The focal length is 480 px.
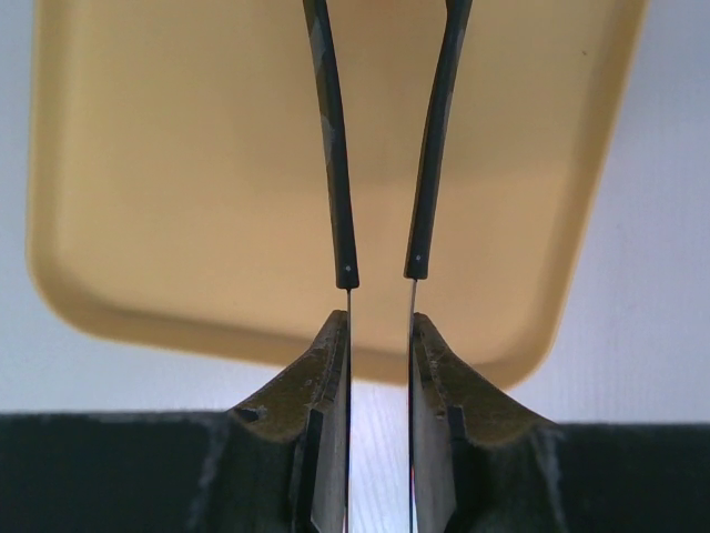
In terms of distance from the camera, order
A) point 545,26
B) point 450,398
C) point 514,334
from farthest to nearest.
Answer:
point 514,334, point 545,26, point 450,398

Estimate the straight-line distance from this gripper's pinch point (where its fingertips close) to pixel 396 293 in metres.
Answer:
0.06

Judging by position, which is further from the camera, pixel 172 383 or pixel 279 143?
pixel 172 383

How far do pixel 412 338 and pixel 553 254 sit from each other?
11.5cm

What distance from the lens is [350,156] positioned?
197 mm

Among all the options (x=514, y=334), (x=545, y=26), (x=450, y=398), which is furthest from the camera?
(x=514, y=334)

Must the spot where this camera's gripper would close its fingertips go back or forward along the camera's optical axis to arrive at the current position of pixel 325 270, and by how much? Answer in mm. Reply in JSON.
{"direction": "forward", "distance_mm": 59}

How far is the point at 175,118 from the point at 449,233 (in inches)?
4.76

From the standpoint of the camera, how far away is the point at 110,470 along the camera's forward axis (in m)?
0.03

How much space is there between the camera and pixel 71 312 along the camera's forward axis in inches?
8.22

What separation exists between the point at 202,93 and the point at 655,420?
25.7 centimetres

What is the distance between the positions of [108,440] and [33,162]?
200 millimetres

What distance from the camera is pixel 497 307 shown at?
21.2 cm

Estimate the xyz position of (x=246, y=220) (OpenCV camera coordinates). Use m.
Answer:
(-0.045, -0.019, 0.204)

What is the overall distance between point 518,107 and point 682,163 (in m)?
0.08

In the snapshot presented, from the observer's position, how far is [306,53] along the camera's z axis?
188 millimetres

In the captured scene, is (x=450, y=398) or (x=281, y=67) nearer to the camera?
(x=450, y=398)

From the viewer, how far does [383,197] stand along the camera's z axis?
0.20 metres

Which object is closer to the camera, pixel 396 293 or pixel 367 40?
pixel 367 40

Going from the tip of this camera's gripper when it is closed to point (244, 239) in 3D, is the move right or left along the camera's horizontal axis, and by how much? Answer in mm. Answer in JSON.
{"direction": "left", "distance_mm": 55}

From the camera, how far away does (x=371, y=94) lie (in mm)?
192

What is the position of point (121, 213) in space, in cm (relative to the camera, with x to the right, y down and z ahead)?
(-9.6, -2.2, 20.3)

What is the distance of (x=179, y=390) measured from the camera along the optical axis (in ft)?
0.73

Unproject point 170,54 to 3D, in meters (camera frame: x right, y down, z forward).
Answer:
(-0.071, -0.082, 0.189)

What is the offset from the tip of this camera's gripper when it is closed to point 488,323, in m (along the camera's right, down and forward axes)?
(0.052, 0.009, 0.064)

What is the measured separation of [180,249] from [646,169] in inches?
7.96

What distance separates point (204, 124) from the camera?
0.639 feet
